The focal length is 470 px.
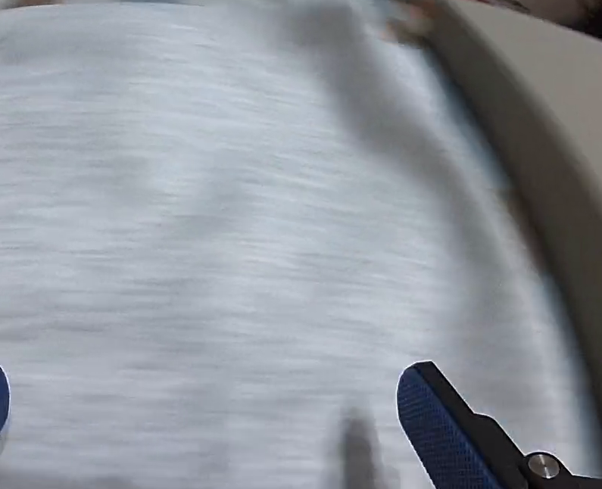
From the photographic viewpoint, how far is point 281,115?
0.23 m

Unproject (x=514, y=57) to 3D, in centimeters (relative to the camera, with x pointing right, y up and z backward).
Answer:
(18.3, 14.8, -33.5)

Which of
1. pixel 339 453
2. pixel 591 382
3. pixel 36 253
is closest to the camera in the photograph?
pixel 339 453

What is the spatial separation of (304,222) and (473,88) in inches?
9.82

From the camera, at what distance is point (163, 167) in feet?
0.62

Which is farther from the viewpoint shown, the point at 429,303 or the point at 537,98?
the point at 537,98

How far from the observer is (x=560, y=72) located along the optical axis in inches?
13.60

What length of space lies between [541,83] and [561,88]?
2.5 centimetres

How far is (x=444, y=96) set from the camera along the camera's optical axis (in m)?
0.38

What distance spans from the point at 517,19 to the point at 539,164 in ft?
0.78

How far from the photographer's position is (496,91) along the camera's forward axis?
32.3cm

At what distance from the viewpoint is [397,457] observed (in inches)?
5.09

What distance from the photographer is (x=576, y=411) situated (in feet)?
0.66

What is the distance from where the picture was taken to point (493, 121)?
0.33 meters

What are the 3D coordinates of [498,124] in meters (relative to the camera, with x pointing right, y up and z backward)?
(0.151, 0.086, -0.320)

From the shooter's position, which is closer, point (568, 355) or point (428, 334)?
point (428, 334)

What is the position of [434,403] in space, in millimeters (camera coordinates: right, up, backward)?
(31, -36, -99)

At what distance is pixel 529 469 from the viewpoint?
72 millimetres

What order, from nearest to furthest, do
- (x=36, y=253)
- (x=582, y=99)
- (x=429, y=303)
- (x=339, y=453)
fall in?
(x=339, y=453) < (x=36, y=253) < (x=429, y=303) < (x=582, y=99)

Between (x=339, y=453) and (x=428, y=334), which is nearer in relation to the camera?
(x=339, y=453)

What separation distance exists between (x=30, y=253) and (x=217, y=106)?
0.12 m

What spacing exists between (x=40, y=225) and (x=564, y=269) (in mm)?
275

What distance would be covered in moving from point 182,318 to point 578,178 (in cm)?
23.7
